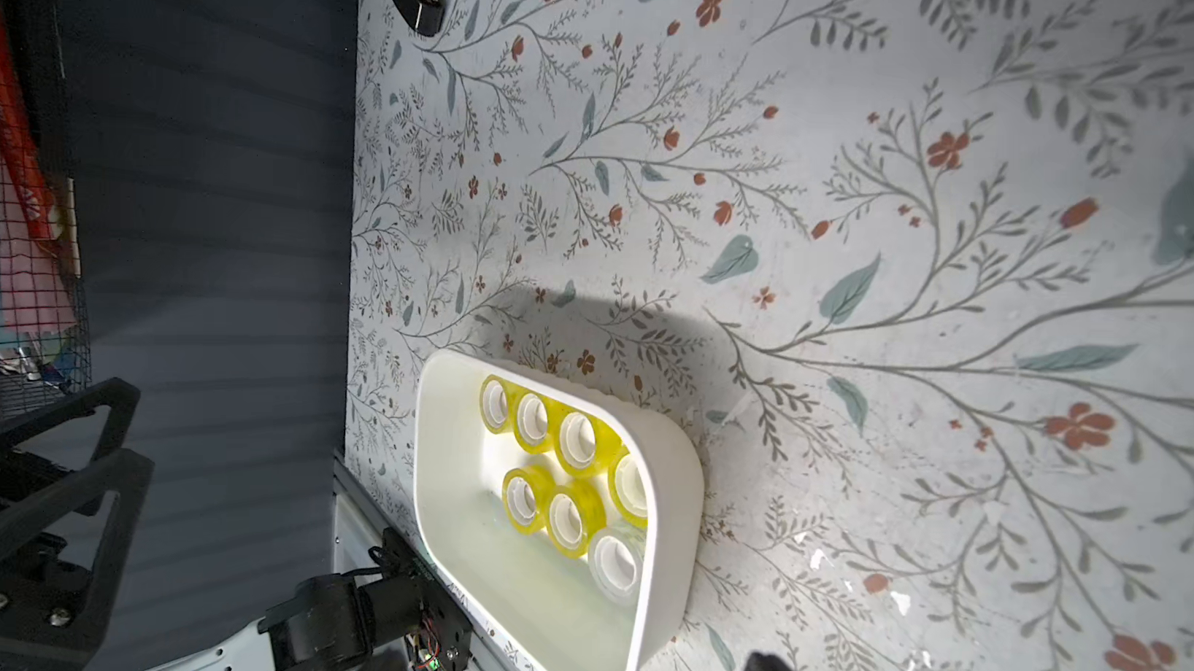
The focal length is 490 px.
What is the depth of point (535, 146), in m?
0.372
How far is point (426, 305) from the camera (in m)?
0.517
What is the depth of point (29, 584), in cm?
19.3
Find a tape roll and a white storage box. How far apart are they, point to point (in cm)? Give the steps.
Tape roll: pixel (617, 547), depth ≈ 33.0 cm
White storage box: pixel (587, 638), depth ≈ 33.3 cm
Gap across the image ≈ 6.2 cm
Depth gap = 33.3 - 33.0 = 0.3 cm
Distance = sqrt(gap across the image^2 + depth gap^2) = sqrt(6.2^2 + 0.3^2) = 6.2 cm
